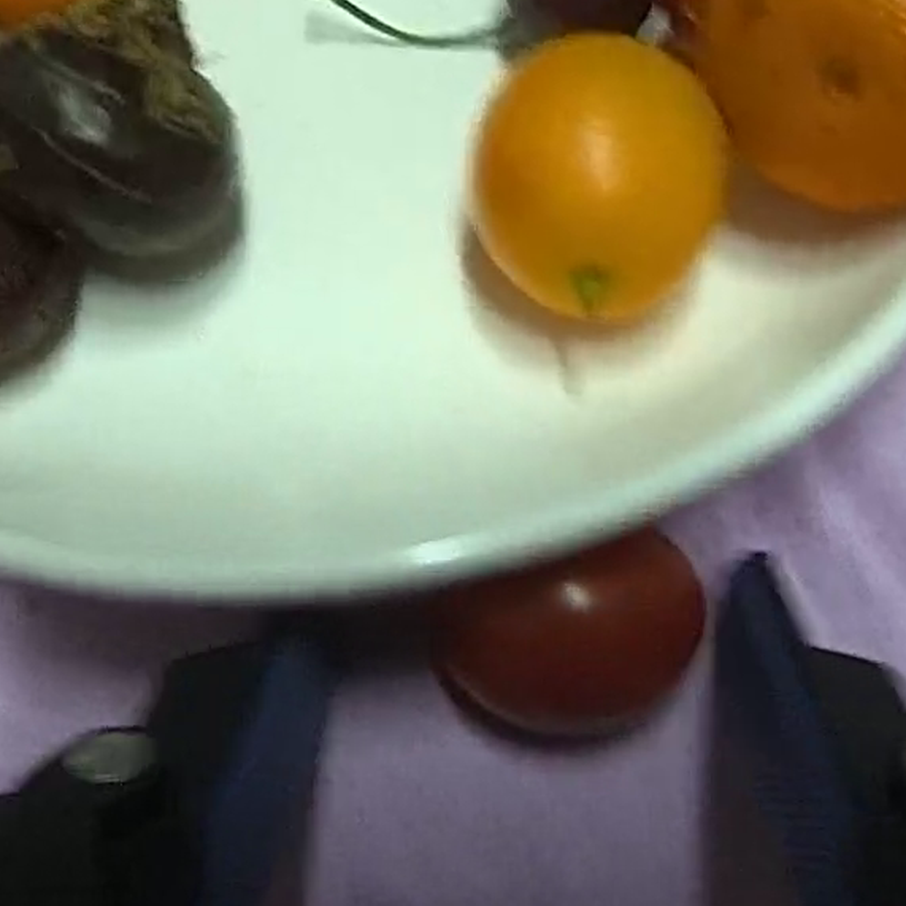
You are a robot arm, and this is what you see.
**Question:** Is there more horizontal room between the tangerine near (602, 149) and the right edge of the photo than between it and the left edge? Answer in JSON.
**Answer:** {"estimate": "no"}

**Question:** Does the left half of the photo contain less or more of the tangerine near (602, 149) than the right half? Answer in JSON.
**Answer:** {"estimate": "less"}

